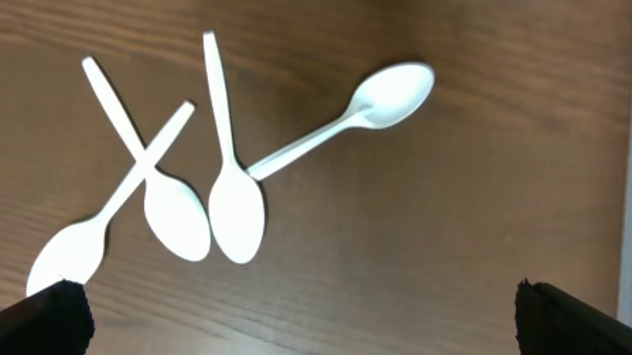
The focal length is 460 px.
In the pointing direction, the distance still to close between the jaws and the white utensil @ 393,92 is 0.234 m.
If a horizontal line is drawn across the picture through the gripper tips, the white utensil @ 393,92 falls above it.
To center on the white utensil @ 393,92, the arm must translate right.
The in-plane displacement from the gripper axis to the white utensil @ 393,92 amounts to 0.067 m to the right and 0.036 m down.
